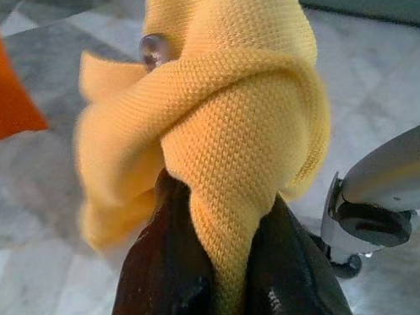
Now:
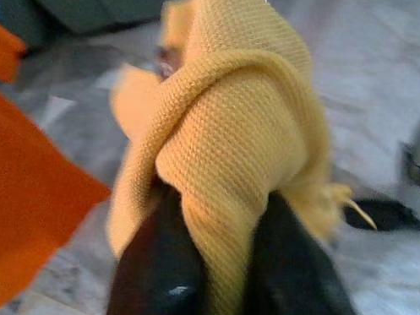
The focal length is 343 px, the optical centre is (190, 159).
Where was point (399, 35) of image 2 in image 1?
[367, 90]
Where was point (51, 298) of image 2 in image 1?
out of view
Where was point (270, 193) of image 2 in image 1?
on the gripper
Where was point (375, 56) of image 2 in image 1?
[342, 100]
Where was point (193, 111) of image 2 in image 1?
moved
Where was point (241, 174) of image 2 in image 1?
moved
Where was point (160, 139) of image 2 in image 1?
moved
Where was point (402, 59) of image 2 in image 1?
[363, 113]
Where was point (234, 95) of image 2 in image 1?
moved
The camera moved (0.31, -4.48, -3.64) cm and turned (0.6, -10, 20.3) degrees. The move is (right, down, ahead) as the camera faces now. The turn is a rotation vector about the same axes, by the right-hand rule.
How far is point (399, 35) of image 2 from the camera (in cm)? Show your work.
Same point in image 1: (367, 90)
Lens distortion: small
With the camera's turn undone = (367, 90) rotated by (-0.6, 10, -20.3) degrees = (409, 12)
Shift in y = 12 - 35 = -23 px
Pixels from centre = 12 - 159 = -147 px
Depth = (focal length * move down - pixels from centre * move ahead) / shift = (343 * (-4.48) - (-147) * (-3.64)) / (-23) = (-1536.64 - 535.08) / (-23) = -2071.72 / (-23) = 90.1 cm
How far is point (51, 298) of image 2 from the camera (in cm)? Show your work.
Same point in image 1: out of view, so can't triangulate
Depth by eye: about 85.2 cm
